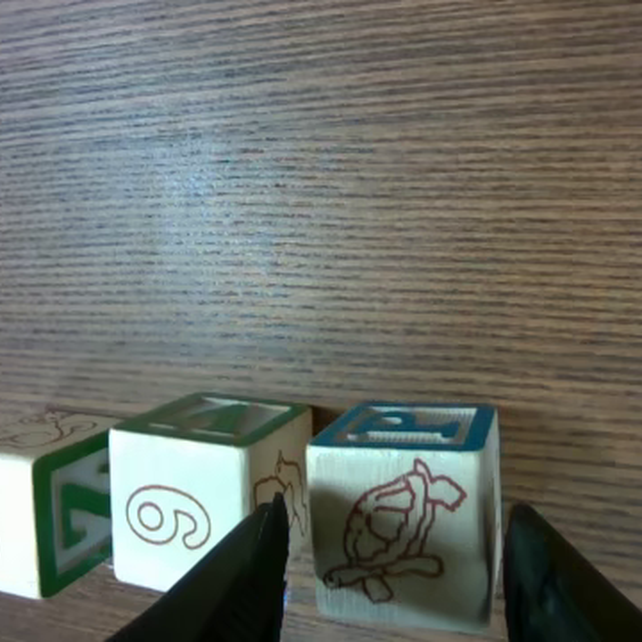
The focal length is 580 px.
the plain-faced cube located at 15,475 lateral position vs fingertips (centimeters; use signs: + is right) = -7.4
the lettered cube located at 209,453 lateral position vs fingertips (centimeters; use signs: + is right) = -3.2
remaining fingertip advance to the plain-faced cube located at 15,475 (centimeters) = 1.7
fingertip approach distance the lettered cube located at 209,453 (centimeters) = 0.9
